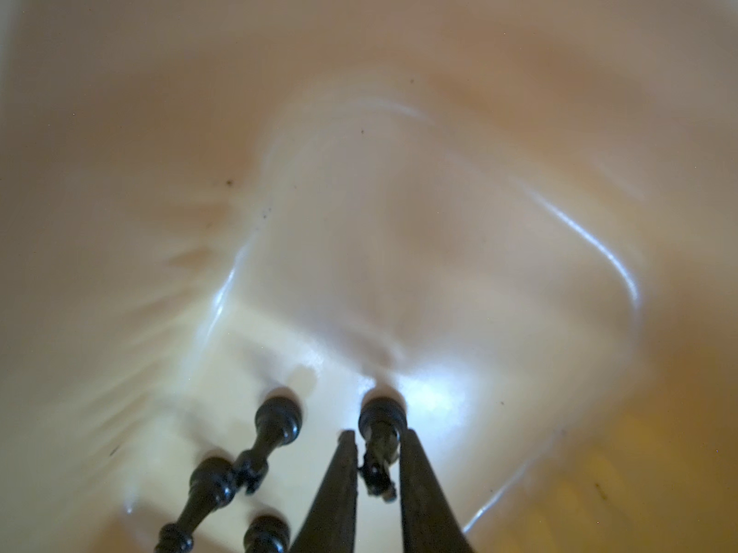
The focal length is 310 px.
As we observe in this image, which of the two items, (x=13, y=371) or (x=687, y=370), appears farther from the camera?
(x=687, y=370)

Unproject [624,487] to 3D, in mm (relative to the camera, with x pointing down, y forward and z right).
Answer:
(59, 91, 77)

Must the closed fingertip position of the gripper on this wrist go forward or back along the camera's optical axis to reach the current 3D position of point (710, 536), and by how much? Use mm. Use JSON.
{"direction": "back", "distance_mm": 22}

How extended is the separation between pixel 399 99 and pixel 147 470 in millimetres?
172

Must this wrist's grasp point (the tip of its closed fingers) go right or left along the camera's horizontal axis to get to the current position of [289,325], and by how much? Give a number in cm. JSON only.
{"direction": "left", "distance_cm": 3.1}

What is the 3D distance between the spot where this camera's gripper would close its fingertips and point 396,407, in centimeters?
2.1

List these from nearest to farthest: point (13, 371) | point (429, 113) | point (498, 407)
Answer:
point (13, 371), point (429, 113), point (498, 407)

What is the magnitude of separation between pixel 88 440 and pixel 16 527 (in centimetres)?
2.4

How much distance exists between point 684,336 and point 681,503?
4.1cm

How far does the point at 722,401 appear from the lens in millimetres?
78

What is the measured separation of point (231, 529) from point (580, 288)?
0.173m

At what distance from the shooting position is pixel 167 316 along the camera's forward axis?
103mm

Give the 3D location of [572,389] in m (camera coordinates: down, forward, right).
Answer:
(0.037, 0.106, 0.071)

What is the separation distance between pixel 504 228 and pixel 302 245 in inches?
2.57

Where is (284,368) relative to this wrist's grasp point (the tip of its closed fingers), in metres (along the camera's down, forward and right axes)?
(-0.017, 0.024, -0.034)

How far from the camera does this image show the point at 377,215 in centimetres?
9.9

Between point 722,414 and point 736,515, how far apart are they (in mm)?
21

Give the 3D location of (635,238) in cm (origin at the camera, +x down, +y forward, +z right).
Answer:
(-1.1, 8.8, 7.9)

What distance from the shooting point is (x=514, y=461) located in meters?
0.117

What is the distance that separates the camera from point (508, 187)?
0.091m

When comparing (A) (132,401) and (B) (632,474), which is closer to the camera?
(B) (632,474)

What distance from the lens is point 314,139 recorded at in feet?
0.307

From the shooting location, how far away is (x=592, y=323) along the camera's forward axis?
0.325ft

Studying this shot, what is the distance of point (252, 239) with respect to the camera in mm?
105

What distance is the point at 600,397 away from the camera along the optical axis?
4.10 inches

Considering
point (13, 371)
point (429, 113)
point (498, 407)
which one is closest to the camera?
point (13, 371)

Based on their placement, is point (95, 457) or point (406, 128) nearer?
point (406, 128)
